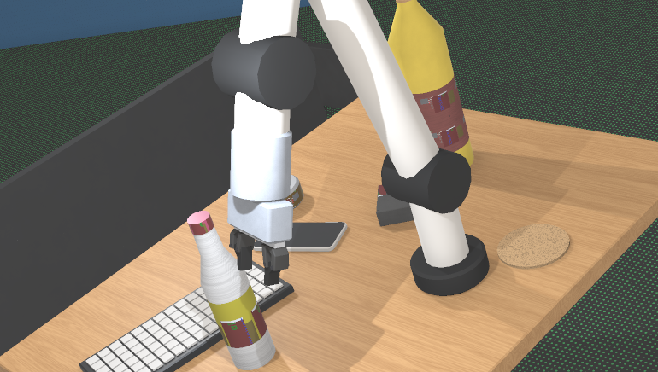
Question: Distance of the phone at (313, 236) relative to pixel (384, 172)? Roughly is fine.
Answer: 1 ft.

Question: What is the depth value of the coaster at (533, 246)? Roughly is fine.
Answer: 5 ft.

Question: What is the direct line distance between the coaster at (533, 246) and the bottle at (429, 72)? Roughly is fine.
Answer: 1 ft.

